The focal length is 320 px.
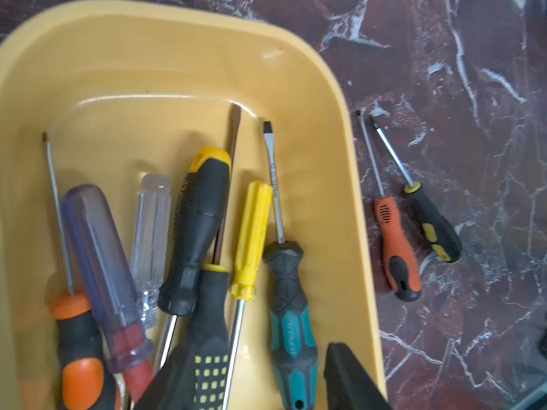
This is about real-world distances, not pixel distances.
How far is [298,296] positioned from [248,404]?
0.072m

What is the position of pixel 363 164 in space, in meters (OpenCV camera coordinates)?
(0.078, -0.034, 0.283)

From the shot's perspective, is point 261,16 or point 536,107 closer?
point 261,16

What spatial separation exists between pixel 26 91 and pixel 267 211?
0.134 meters

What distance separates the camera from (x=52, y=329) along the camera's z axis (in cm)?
14.5

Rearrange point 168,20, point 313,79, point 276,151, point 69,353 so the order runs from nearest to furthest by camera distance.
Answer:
1. point 168,20
2. point 69,353
3. point 313,79
4. point 276,151

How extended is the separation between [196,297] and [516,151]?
1.579 ft

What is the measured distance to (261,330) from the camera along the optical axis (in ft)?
0.720

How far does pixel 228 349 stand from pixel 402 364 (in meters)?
0.194

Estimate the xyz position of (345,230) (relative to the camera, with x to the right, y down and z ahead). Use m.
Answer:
(0.041, 0.013, 0.189)

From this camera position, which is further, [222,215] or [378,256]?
[378,256]

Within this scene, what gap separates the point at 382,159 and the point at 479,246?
0.185m

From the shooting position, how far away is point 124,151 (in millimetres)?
172

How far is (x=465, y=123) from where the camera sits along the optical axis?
0.383 meters

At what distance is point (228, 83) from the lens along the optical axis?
0.623 feet

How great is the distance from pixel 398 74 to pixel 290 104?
17.5 centimetres

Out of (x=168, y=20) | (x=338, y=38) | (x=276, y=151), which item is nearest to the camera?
(x=168, y=20)

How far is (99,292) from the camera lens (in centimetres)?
15.1

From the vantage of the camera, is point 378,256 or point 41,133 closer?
point 41,133

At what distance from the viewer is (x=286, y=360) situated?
20.2 centimetres

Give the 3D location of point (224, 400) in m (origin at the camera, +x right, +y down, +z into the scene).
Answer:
(-0.029, 0.106, 0.197)

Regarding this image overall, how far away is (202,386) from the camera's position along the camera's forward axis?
0.559ft

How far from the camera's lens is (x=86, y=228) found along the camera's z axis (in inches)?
5.93
